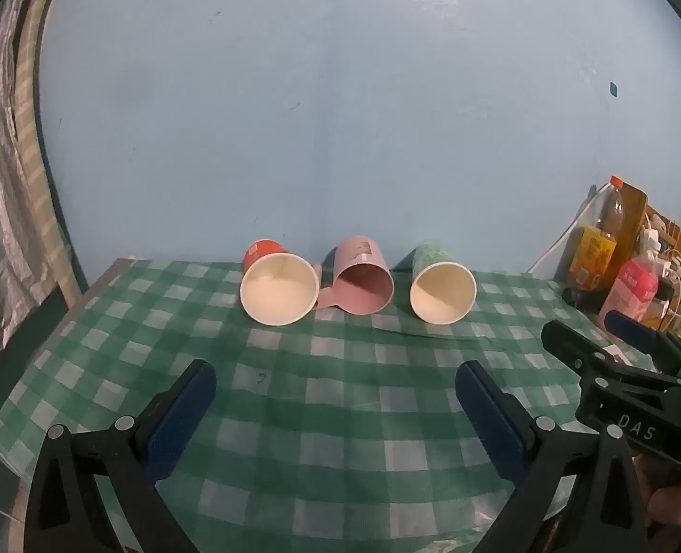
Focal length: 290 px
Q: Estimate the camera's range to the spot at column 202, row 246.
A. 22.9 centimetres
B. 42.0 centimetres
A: B
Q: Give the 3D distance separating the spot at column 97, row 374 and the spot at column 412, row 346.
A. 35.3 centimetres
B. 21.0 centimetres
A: A
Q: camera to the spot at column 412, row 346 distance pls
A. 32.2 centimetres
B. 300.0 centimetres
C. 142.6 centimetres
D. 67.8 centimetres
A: A
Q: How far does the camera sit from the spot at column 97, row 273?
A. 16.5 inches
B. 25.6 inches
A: A
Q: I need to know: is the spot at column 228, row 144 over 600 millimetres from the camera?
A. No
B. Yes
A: A
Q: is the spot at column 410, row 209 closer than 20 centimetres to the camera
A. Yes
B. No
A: B
